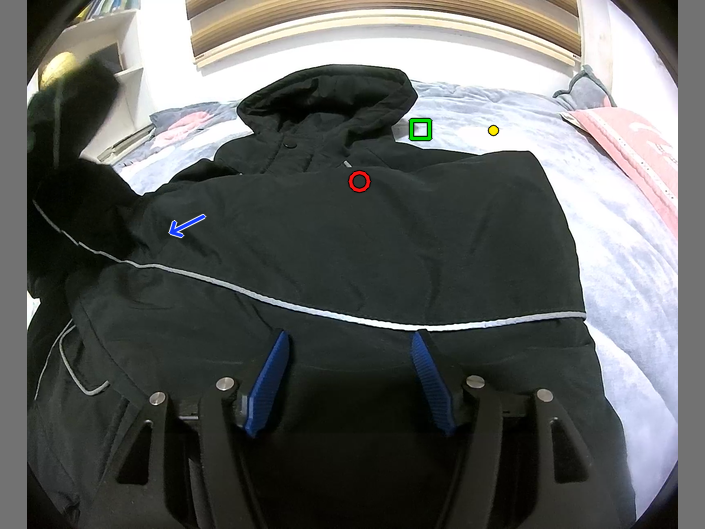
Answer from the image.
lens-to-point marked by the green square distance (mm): 328
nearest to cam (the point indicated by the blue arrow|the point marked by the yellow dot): point indicated by the blue arrow
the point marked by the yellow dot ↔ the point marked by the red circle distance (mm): 358
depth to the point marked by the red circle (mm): 158
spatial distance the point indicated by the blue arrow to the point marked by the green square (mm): 350
